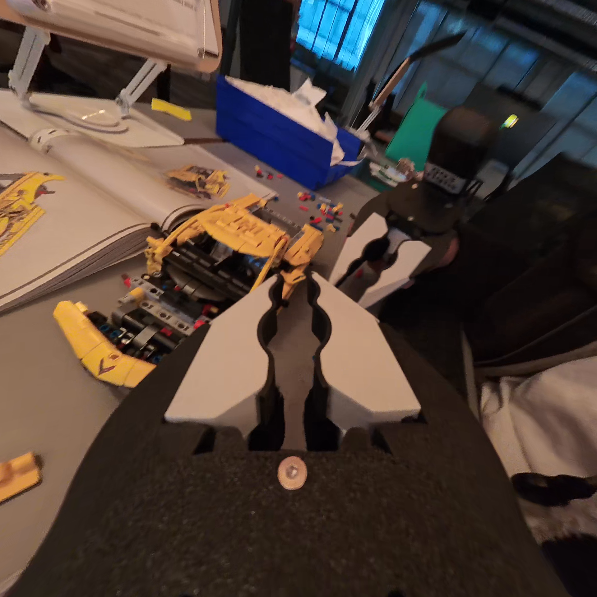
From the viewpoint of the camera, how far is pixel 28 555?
0.107m

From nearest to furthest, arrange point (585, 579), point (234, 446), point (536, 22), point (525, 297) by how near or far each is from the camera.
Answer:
point (234, 446) < point (585, 579) < point (525, 297) < point (536, 22)

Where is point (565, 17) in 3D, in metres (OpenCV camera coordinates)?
(3.858, -4.055, 3.615)

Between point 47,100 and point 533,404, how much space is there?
73.4 cm

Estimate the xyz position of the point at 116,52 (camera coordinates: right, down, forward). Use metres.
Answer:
(-2.202, -2.972, 3.024)

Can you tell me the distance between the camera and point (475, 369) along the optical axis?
32.8 cm

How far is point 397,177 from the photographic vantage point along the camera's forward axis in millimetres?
986

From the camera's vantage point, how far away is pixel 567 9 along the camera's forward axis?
11.518ft

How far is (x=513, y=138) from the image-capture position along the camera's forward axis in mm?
4658

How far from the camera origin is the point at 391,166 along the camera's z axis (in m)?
1.134

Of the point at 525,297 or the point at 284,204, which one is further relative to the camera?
the point at 284,204

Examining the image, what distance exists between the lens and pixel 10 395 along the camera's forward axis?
140 mm

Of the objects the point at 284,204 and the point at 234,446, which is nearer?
the point at 234,446

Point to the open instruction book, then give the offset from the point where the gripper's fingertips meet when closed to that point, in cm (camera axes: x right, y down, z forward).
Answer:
(97, 210), offset (-18.0, -6.5, 7.2)

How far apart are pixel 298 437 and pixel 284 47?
1794mm

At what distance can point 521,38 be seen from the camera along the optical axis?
432.0cm

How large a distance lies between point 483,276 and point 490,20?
6.949 metres

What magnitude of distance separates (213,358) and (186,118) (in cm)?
68.3

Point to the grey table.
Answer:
(48, 420)
